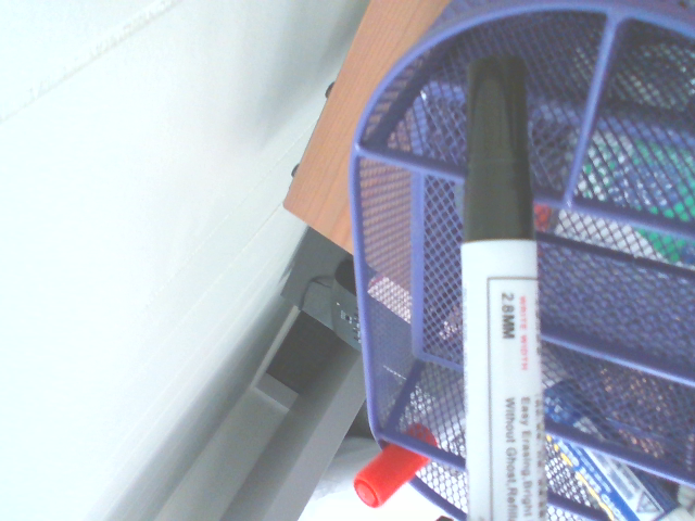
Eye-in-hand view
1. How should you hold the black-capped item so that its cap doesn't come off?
Grip it firmly around the white barrel and avoid pulling on the cap.
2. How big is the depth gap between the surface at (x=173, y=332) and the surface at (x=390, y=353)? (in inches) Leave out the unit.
9.2
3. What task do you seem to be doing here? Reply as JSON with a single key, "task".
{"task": "moving a whiteboard marker into or out of a purple mesh desk organizer"}
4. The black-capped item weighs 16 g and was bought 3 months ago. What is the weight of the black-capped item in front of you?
The black-capped item weighs 16 g.
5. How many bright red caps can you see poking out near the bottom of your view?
There is one bright red cap poking out.
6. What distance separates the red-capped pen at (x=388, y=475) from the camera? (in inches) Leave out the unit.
9.6
